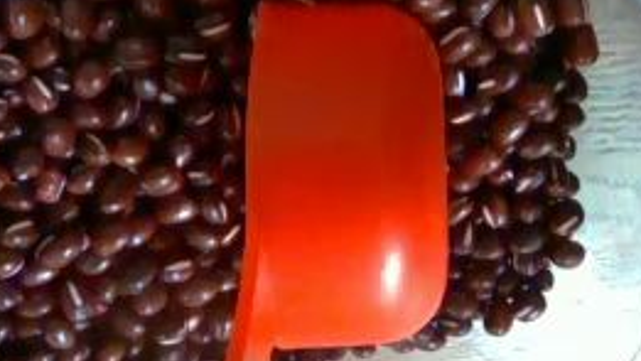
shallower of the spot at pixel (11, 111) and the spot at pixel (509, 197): The spot at pixel (11, 111)
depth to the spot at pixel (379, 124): 117 millimeters
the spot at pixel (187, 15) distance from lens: 124 millimeters
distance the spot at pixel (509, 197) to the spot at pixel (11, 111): 87 millimeters
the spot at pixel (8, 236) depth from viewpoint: 132 millimeters
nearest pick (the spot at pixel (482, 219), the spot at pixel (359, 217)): The spot at pixel (359, 217)
